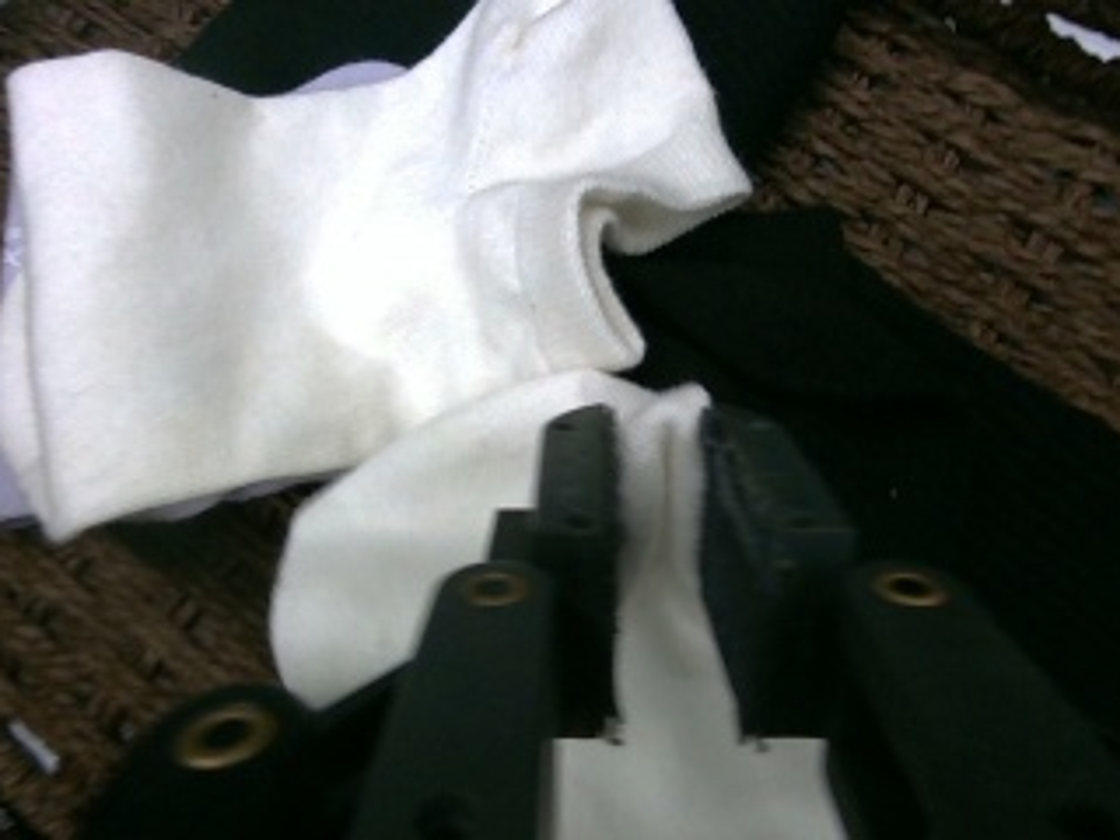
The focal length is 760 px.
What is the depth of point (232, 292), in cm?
12.9
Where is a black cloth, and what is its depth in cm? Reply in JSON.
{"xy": [271, 43], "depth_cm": 17.1}
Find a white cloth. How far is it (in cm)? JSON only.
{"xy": [313, 257], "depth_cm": 13.6}
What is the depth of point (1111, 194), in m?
0.149
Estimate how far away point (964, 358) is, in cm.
13.3
